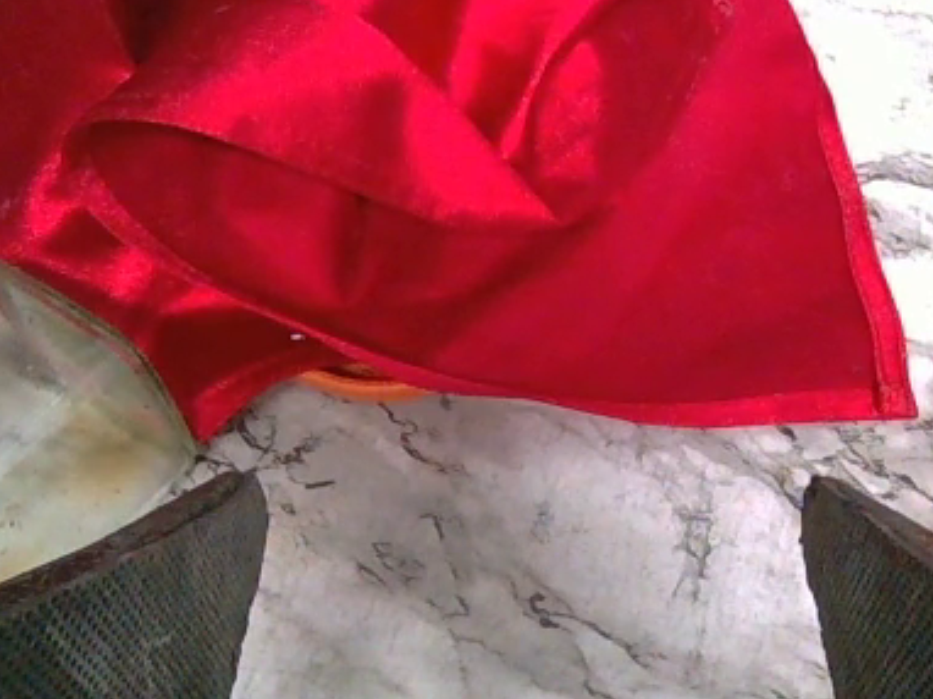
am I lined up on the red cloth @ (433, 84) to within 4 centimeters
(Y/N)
Y

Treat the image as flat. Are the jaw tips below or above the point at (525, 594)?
above

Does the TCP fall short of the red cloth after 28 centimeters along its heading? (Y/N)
N

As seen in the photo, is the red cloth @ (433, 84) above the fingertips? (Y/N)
Y

